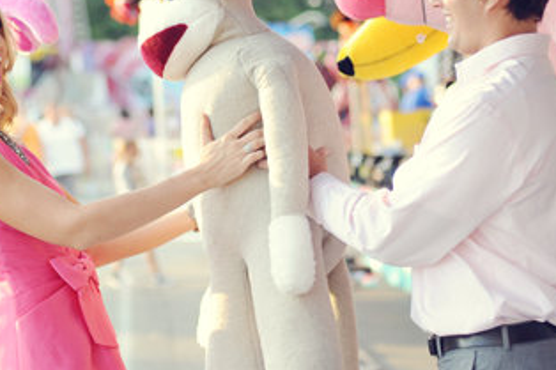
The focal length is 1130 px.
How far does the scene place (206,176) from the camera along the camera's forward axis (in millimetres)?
2364

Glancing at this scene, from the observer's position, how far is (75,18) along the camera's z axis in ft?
120

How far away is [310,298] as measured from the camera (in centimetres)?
237

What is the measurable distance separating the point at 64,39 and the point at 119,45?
5.46 meters

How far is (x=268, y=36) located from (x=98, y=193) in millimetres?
19993

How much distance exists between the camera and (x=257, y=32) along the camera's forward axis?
2555 millimetres

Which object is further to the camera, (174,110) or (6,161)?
(174,110)

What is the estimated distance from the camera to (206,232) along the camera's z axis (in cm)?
247

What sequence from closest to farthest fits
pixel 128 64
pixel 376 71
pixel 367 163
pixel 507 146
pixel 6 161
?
pixel 507 146 → pixel 6 161 → pixel 376 71 → pixel 367 163 → pixel 128 64

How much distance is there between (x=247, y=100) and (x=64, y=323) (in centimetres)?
62

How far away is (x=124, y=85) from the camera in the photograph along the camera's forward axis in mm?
39297

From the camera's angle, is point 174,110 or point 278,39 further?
point 174,110

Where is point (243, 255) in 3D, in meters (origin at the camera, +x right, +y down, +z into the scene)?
(-0.07, 0.15, 2.44)

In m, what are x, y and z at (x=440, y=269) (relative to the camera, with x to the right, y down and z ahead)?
(0.30, 0.16, 2.10)

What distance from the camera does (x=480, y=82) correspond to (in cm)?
201

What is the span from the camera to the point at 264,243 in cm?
239

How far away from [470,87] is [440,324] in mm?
441

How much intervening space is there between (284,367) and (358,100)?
889cm

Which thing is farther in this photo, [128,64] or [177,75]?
[128,64]

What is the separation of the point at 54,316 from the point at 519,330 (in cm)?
99

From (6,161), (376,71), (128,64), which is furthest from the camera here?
(128,64)

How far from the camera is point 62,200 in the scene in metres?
2.38

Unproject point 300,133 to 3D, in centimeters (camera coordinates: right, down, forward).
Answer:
(5, -11, 237)
